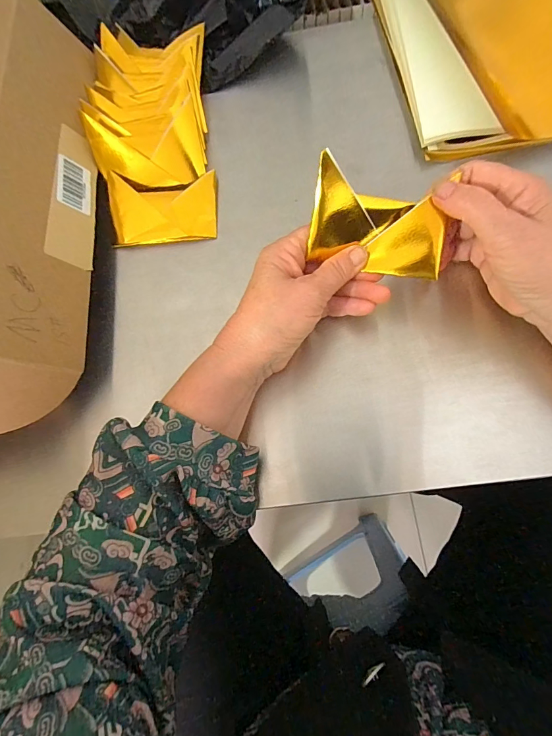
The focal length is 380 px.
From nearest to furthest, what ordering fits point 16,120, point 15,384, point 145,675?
point 145,675 → point 15,384 → point 16,120

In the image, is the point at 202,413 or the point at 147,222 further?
the point at 147,222

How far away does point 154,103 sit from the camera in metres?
0.370

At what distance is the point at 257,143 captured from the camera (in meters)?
0.377

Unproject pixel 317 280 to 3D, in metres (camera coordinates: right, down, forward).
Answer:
(0.029, -0.060, 0.259)

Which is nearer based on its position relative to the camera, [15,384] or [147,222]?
[15,384]

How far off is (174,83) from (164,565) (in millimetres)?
429

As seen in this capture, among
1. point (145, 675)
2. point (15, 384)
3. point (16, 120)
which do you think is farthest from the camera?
point (16, 120)

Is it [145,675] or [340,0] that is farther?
[340,0]

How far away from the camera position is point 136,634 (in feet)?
0.709

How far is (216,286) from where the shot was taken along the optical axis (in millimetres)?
343

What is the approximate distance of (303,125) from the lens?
0.373m

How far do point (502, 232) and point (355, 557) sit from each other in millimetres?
876

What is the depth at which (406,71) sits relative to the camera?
36.7 cm

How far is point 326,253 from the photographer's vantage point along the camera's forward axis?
0.295 m

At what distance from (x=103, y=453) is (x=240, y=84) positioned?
1.320 feet

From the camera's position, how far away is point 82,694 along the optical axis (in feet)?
0.625

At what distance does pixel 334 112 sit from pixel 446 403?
11.96 inches

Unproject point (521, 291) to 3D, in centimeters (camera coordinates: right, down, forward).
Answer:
(16.3, -5.1, 25.0)

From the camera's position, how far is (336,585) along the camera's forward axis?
2.991 feet

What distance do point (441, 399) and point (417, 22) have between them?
1.192 ft

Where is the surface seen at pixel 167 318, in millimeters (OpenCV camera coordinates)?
(-98, -45, 339)

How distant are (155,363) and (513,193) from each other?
29.6 centimetres
